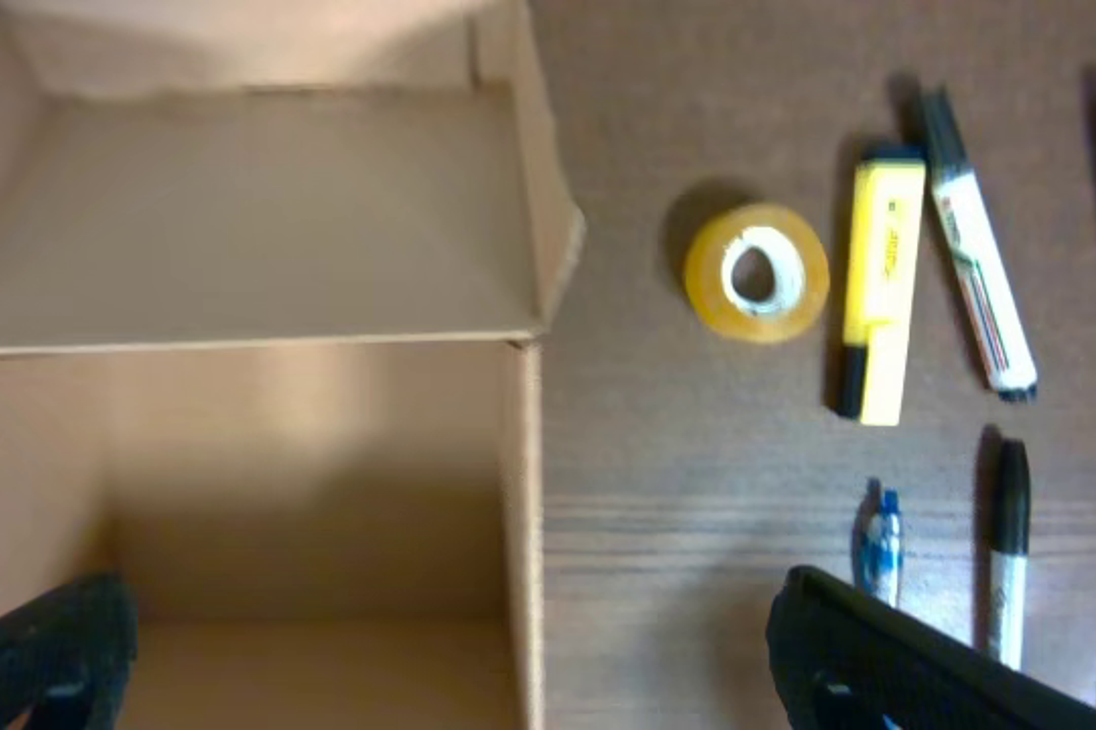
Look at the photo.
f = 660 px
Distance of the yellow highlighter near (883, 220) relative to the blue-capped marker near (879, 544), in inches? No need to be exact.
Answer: Approximately 6 in.
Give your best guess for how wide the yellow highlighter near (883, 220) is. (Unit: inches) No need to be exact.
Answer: Approximately 1 in.
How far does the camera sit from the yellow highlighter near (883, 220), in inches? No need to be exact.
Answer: Approximately 11 in.
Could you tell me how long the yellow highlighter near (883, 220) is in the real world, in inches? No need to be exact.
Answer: Approximately 5 in.
